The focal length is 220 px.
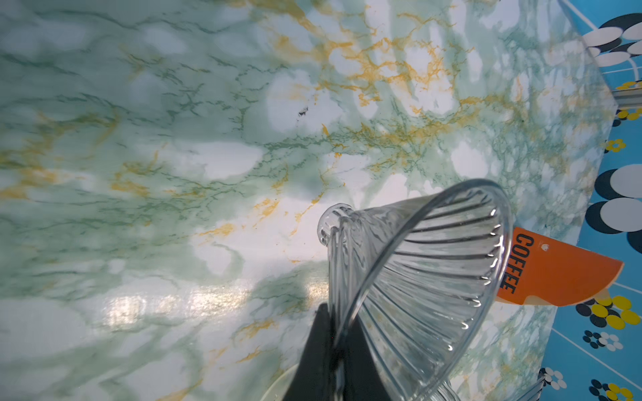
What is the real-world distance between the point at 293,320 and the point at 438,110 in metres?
0.240

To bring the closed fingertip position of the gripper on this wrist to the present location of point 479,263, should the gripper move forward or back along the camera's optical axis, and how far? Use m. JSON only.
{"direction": "forward", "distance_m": 0.027}

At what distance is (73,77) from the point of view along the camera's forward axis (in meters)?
0.109

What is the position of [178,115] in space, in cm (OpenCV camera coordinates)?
(-9.2, -3.9, 13.2)

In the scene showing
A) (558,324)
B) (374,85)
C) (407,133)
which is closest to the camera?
(374,85)

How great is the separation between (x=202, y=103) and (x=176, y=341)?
14.9cm

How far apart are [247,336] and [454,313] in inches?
5.96

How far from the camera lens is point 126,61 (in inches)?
4.61

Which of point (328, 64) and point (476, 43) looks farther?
point (476, 43)

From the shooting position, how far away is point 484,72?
266 mm

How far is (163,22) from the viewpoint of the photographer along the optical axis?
122mm

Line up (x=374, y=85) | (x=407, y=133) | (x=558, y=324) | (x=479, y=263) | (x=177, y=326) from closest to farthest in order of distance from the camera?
(x=479, y=263) → (x=177, y=326) → (x=374, y=85) → (x=407, y=133) → (x=558, y=324)

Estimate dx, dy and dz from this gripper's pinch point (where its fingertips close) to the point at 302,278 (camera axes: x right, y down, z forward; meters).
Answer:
(-0.027, 0.023, 0.098)

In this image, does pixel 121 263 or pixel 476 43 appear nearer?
pixel 121 263

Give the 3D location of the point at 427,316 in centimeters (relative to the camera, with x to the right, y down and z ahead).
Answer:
(5.2, 7.0, 12.8)

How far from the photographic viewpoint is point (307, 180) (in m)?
0.179

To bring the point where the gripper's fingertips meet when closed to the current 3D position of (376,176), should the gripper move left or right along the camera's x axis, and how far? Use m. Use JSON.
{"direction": "right", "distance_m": 0.040}

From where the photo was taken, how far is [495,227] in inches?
4.30

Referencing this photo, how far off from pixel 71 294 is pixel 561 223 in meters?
0.742

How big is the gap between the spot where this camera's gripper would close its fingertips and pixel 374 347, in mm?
41

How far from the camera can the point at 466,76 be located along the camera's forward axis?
0.252 meters

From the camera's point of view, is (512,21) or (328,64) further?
(512,21)

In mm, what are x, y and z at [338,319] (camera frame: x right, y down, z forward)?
(1, 42, 75)

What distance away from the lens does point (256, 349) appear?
18.3 centimetres

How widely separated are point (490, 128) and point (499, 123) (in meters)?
0.023

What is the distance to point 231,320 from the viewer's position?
0.168 meters

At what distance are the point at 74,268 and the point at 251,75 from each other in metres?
0.141
